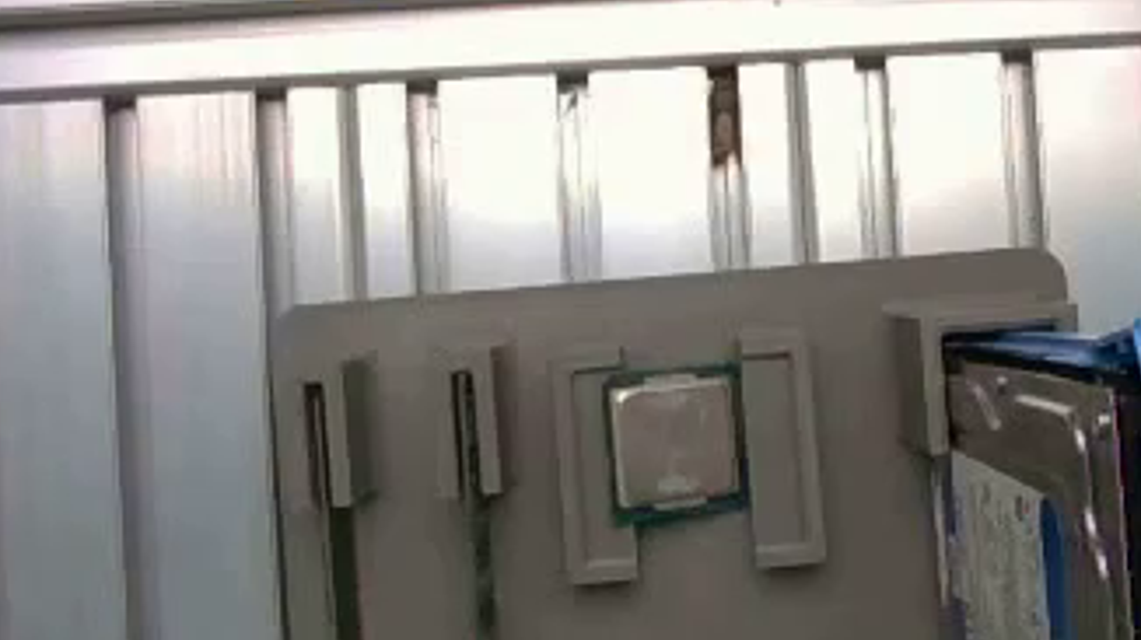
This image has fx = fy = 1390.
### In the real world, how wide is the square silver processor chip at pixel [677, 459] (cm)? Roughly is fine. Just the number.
3

